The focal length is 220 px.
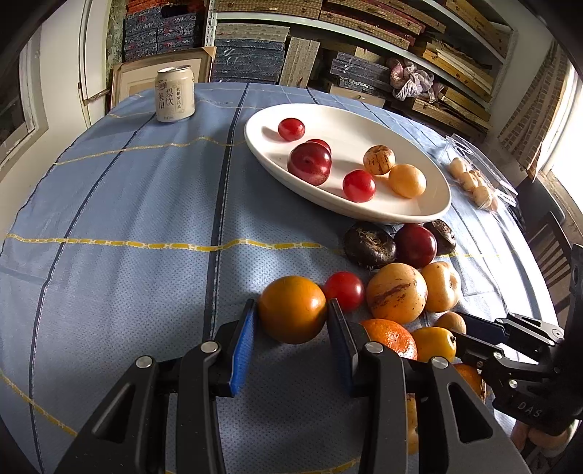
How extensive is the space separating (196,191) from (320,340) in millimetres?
162

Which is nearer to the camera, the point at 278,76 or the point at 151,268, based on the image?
the point at 151,268

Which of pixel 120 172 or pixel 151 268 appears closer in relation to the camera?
pixel 151 268

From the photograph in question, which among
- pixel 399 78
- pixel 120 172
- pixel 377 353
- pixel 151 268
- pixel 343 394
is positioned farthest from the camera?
pixel 399 78

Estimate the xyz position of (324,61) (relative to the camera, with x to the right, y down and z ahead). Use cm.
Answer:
(18.8, -110.6, 97.1)

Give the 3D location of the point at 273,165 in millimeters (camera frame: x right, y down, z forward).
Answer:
(-15, -65, 168)

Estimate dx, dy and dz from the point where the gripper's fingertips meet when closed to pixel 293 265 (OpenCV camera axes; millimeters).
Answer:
(1, -22, 27)

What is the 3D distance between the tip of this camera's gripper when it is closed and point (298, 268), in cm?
3.4

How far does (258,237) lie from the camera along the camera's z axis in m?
0.167

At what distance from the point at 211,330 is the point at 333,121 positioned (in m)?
0.327

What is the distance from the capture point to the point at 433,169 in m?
0.251

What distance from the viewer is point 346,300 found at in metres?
0.130

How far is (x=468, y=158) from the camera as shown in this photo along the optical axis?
31.8cm

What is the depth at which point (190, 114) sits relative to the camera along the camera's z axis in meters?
0.280

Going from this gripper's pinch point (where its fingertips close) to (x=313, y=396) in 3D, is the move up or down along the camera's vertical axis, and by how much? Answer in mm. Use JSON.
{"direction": "down", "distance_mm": 50}

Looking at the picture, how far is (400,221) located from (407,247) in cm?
2.1

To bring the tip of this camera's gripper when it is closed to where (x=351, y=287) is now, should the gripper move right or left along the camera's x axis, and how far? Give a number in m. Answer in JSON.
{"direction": "right", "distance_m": 0.036}

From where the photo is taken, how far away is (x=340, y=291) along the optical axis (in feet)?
0.431

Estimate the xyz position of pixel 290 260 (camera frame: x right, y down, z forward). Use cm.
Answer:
(-0.1, 0.8, 16.0)

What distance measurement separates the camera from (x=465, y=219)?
262mm

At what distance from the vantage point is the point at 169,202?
0.575ft

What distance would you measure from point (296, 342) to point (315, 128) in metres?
0.289

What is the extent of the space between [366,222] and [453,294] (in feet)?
0.307

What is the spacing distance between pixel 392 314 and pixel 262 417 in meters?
0.099

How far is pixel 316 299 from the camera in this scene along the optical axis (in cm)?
11.1

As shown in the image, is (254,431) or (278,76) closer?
(254,431)

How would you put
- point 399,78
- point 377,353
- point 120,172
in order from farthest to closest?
point 399,78, point 120,172, point 377,353
